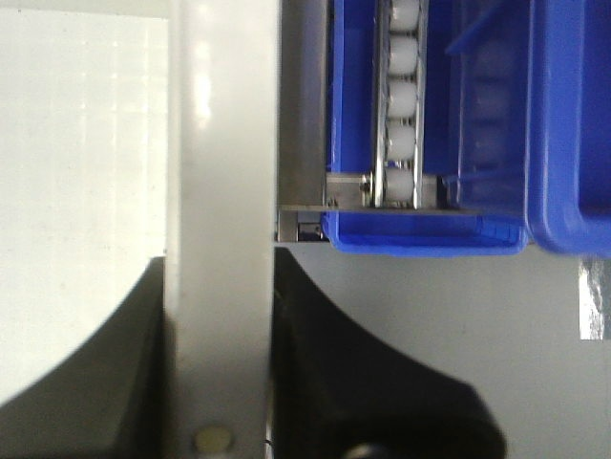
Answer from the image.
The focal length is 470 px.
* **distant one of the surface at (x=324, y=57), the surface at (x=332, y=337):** The surface at (x=324, y=57).
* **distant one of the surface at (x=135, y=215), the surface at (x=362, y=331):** The surface at (x=135, y=215).
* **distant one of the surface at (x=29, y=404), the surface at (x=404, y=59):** The surface at (x=404, y=59).
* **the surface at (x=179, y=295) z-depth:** 3.3 inches.
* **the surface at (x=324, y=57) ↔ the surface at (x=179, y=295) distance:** 11.8 inches.
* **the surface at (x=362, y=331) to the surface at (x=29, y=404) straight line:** 2.0 inches.
